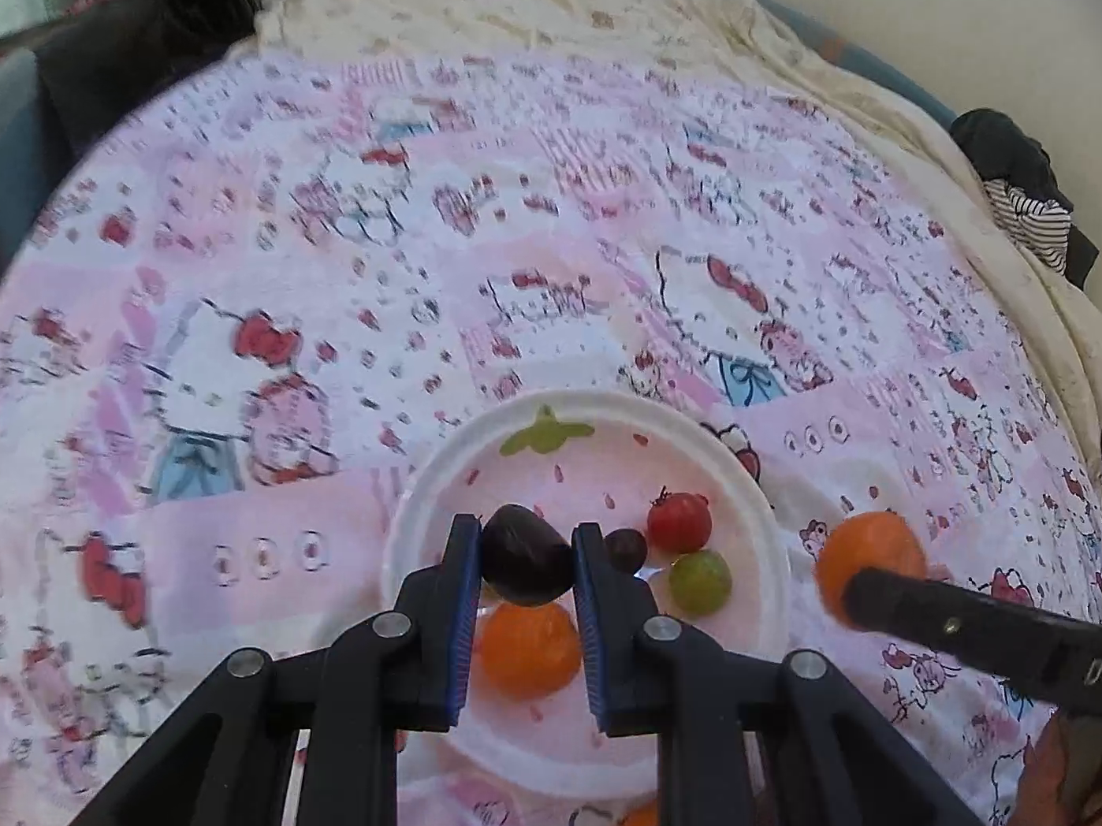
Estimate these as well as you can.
distance from camera to the dark plum?
(A) 11.1 centimetres (B) 7.3 centimetres
(A)
Find the true width of the dark plum.
(A) 2.6 centimetres (B) 3.8 centimetres
(A)
The white plate is how far from the camera?
(A) 36.5 centimetres (B) 24.4 centimetres
(B)
